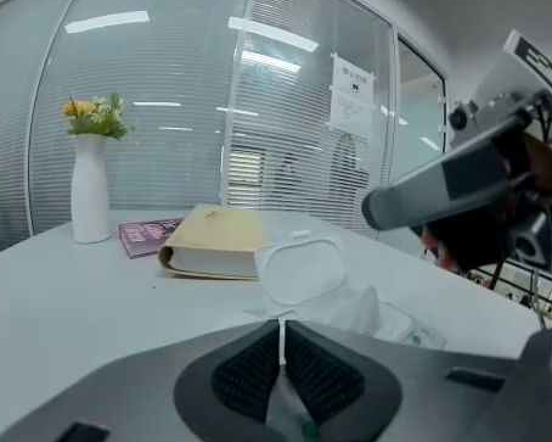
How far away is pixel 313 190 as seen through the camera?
103.1cm

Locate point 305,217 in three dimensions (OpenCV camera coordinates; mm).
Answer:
(142, -18, 865)

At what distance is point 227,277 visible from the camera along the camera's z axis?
0.255m

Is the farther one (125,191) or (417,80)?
(417,80)

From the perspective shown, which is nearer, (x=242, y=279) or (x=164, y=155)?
(x=242, y=279)

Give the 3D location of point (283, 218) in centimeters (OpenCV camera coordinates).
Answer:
(3.4, -1.1, 78.8)

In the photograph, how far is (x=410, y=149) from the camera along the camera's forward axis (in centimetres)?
155.3

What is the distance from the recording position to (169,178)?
2.526 ft

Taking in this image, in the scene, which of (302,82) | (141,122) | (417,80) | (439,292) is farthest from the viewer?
(417,80)

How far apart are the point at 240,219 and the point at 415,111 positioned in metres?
2.274

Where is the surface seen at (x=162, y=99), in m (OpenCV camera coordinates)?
(-0.519, -0.560, 0.686)

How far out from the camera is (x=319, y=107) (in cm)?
93.5

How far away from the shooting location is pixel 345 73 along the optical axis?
0.929m

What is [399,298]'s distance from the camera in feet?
0.759

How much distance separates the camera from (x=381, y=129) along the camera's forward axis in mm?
1123

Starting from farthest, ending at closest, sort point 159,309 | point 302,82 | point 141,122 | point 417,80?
point 417,80, point 302,82, point 141,122, point 159,309

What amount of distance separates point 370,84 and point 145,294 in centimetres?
151.4

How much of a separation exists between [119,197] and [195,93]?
591 millimetres

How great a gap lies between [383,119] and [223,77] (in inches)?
42.73

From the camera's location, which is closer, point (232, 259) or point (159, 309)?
point (159, 309)

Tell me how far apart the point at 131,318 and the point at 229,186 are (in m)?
0.774

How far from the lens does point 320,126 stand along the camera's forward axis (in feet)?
3.158

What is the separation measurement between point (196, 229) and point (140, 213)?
56.0 centimetres
